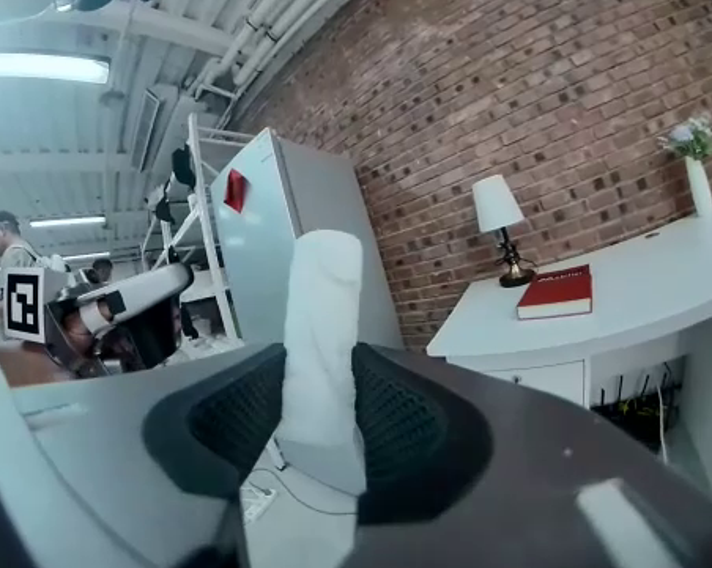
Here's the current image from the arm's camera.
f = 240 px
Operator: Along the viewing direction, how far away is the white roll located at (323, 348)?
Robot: 112 millimeters
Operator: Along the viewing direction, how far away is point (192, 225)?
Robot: 1157 millimeters
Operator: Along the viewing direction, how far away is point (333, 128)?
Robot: 1204 millimeters
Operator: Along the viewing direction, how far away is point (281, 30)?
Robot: 904 millimeters
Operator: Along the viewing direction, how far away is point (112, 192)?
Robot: 2421 millimeters
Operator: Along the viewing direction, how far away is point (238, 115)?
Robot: 1667 millimeters
